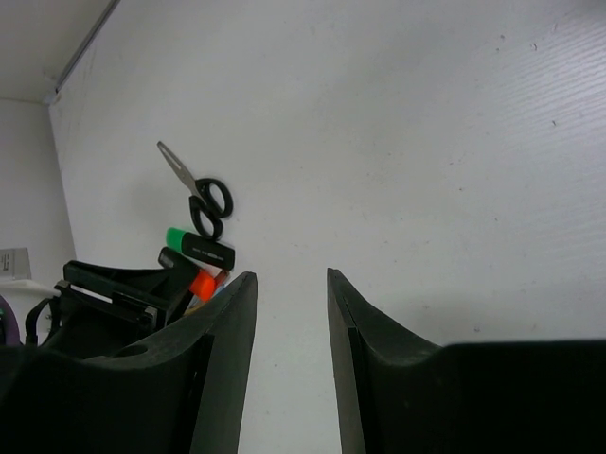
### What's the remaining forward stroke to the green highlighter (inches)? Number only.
6.0

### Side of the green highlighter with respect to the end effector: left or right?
left

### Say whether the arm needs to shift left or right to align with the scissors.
left

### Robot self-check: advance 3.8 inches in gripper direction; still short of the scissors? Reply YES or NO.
YES

